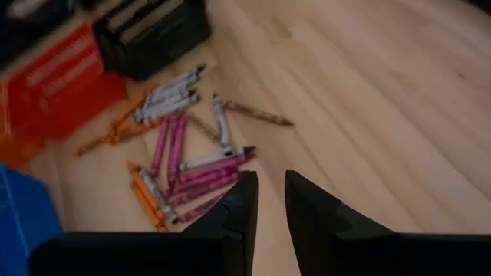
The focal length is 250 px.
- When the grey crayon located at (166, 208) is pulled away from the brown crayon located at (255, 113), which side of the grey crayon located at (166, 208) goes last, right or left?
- right
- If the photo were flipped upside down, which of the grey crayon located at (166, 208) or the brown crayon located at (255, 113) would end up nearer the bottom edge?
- the brown crayon
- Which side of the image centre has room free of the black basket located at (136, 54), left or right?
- right
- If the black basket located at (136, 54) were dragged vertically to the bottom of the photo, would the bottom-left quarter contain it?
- yes
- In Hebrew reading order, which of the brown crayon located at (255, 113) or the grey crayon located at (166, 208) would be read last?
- the grey crayon
